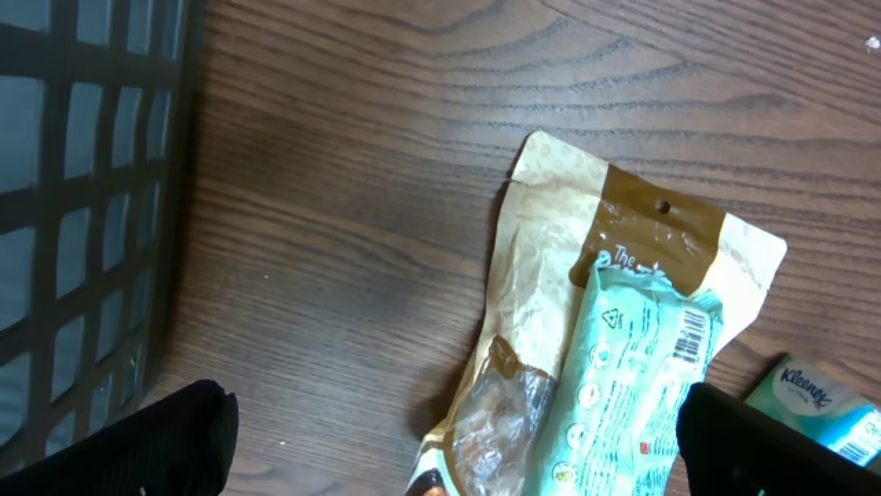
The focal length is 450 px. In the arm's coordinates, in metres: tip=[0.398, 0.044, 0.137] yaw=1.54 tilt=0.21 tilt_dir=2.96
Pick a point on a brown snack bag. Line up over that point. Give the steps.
Brown snack bag: pixel (585, 214)
Spot straight below the gripper: (432, 245)
Gap right in the image: about 0.073 m
Gap up in the image: about 0.020 m
Image right, in the arm's axes = (cos(yaw), sin(yaw)) = (cos(1.54), sin(1.54)) = (0.031, 1.000)
Image up, in the arm's axes = (-sin(yaw), cos(yaw)) = (-1.000, 0.031)
Move = gap right * image right + gap up * image up = 0.073 * (0.031, 1.000) + 0.020 * (-1.000, 0.031) = (-0.018, 0.074) m
Goal = tip + move = (0.398, 0.044) + (-0.018, 0.074) = (0.380, 0.118) m
Length of the move = sqrt((-0.018)^2 + 0.074^2) = 0.076 m
Lined up to begin with (within 0.02 m)? 0.076 >= 0.02, so no
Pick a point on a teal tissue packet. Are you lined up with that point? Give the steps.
Teal tissue packet: pixel (647, 332)
Spot straight below the gripper: (432, 245)
Gap right in the image: about 0.099 m
Gap up in the image: about -0.031 m
Image right, in the arm's axes = (cos(yaw), sin(yaw)) = (cos(1.54), sin(1.54)) = (0.031, 1.000)
Image up, in the arm's axes = (-sin(yaw), cos(yaw)) = (-1.000, 0.031)
Move = gap right * image right + gap up * image up = 0.099 * (0.031, 1.000) + (-0.031) * (-1.000, 0.031) = (0.034, 0.098) m
Goal = tip + move = (0.398, 0.044) + (0.034, 0.098) = (0.432, 0.142) m
Length of the move = sqrt(0.034^2 + 0.098^2) = 0.104 m
Lined up (within 0.02 m)? 0.104 >= 0.02, so no
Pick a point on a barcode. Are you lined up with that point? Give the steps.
Barcode: pixel (693, 331)
Spot straight below the gripper: (432, 245)
Gap right in the image: about 0.125 m
Gap up in the image: about -0.033 m
Image right, in the arm's axes = (cos(yaw), sin(yaw)) = (cos(1.54), sin(1.54)) = (0.031, 1.000)
Image up, in the arm's axes = (-sin(yaw), cos(yaw)) = (-1.000, 0.031)
Move = gap right * image right + gap up * image up = 0.125 * (0.031, 1.000) + (-0.033) * (-1.000, 0.031) = (0.037, 0.124) m
Goal = tip + move = (0.398, 0.044) + (0.037, 0.124) = (0.435, 0.168) m
Length of the move = sqrt(0.037^2 + 0.124^2) = 0.129 m
Lined up (within 0.02 m)? 0.129 >= 0.02, so no
